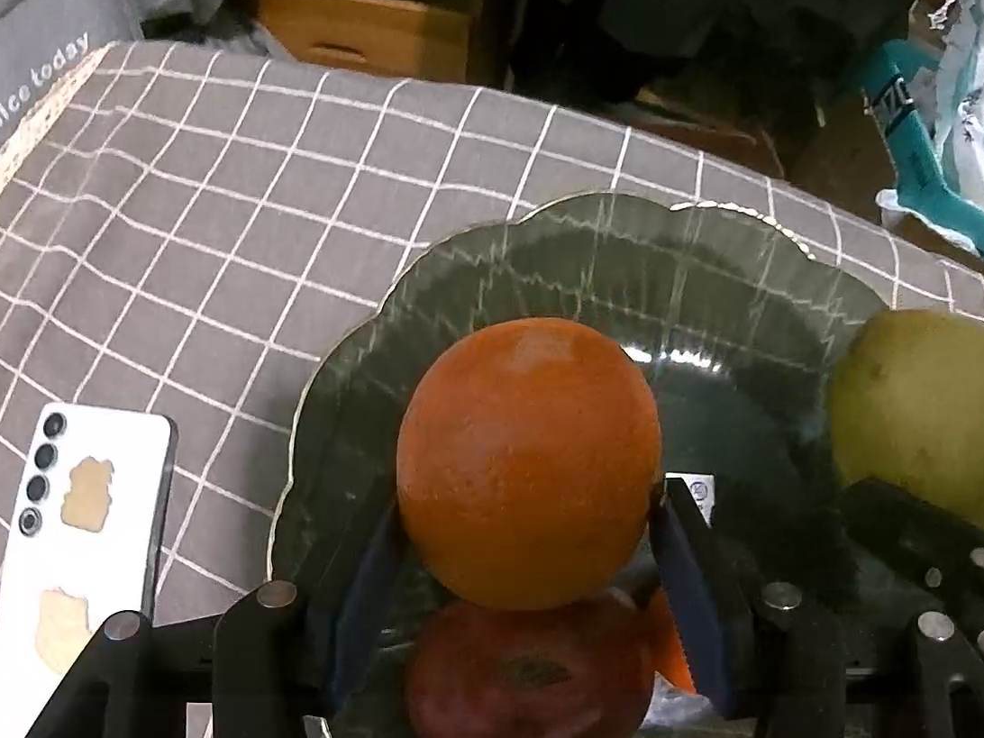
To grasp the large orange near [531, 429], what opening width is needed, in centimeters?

4.9 cm

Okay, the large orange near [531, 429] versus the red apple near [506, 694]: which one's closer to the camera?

The large orange

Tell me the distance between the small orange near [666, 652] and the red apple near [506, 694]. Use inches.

2.2 in

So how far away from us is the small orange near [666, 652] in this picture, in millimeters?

143 mm

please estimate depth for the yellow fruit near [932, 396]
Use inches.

4.3 in

